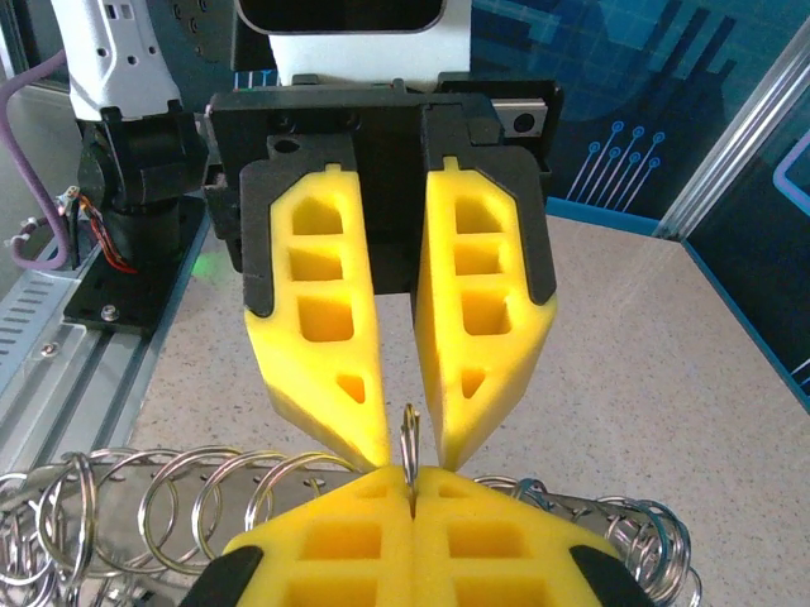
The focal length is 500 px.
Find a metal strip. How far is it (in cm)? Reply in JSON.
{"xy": [786, 81], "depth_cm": 69.7}
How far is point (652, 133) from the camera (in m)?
0.767
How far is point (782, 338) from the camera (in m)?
0.671
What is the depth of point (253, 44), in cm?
19.7
